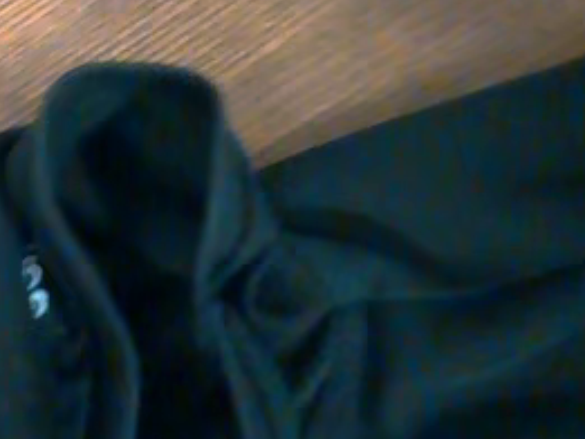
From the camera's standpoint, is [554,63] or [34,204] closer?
[34,204]

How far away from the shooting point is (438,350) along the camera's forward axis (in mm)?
180

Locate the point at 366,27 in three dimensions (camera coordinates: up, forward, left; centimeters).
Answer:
(5.1, 19.7, -1.9)

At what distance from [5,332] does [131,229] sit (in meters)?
0.036

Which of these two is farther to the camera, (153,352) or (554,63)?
(554,63)

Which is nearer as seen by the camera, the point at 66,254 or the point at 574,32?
the point at 66,254

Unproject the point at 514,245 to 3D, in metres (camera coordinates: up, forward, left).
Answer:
(-0.006, 0.183, -0.054)

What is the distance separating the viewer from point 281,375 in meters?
0.172

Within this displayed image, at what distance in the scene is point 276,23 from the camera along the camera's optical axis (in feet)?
0.645

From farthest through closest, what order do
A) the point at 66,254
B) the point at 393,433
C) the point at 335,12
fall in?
the point at 335,12 > the point at 393,433 > the point at 66,254

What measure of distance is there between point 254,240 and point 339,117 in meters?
0.049

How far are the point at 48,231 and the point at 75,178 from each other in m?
0.015

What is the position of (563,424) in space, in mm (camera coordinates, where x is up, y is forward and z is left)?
(-50, 181, -65)

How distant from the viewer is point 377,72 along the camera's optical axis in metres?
0.196

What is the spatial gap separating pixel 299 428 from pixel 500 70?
10.6 centimetres

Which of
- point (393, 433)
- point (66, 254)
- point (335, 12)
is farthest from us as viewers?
point (335, 12)

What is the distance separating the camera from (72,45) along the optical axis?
193 mm

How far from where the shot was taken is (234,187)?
155 millimetres

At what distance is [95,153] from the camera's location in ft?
0.541

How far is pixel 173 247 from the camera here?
0.544 feet

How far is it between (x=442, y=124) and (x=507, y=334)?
5.4 centimetres

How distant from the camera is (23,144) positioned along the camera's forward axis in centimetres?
16.2
